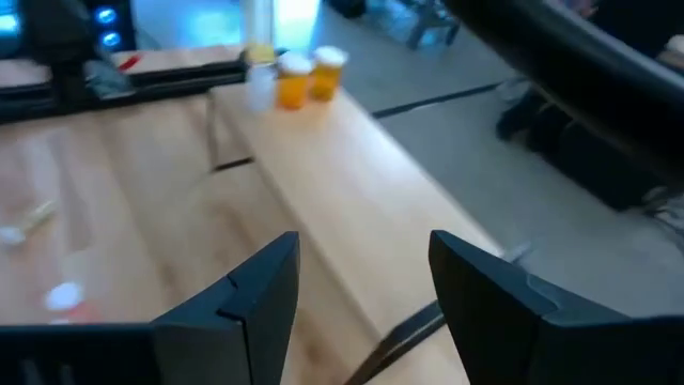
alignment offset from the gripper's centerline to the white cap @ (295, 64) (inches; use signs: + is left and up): +3, +2
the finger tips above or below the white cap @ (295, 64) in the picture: below
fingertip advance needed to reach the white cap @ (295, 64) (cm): 38
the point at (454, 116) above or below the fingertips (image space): above
